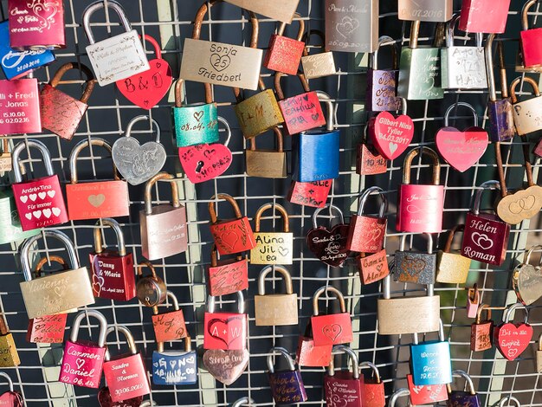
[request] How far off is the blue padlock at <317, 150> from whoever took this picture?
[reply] 645 mm.
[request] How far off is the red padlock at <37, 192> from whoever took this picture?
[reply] 632 mm.
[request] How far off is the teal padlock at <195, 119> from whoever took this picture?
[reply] 633 mm.
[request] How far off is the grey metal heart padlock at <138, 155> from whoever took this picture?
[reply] 642 mm.
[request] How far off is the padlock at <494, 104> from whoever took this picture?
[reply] 646 mm.
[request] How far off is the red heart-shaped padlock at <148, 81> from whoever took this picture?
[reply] 630 mm.
